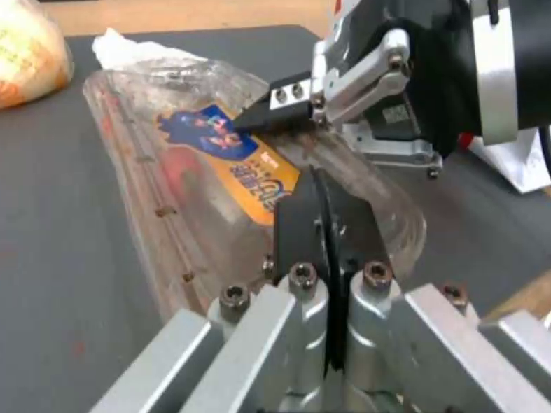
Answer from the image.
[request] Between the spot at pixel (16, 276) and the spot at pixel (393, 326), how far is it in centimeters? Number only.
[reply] 17.5
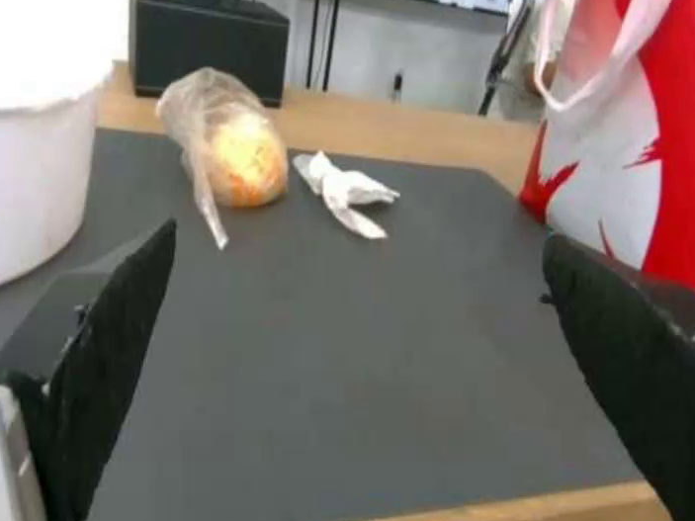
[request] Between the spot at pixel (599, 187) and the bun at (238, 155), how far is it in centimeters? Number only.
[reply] 31.9
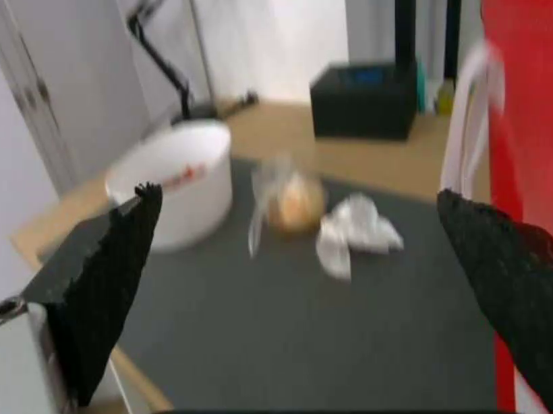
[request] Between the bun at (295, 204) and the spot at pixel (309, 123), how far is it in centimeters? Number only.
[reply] 36.4
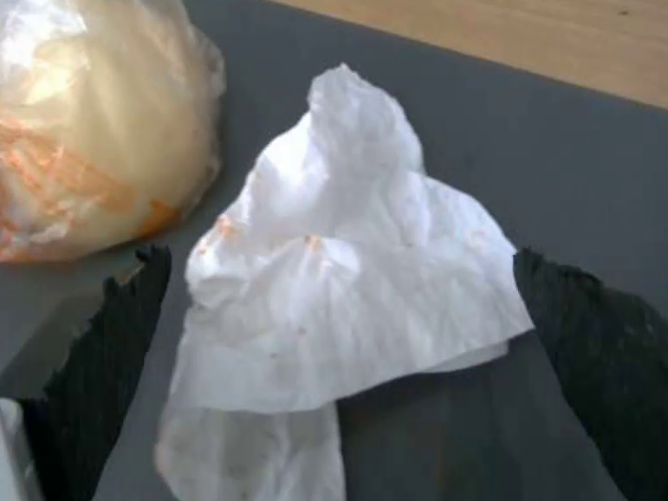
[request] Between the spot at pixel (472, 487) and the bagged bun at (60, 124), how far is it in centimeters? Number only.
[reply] 13.9
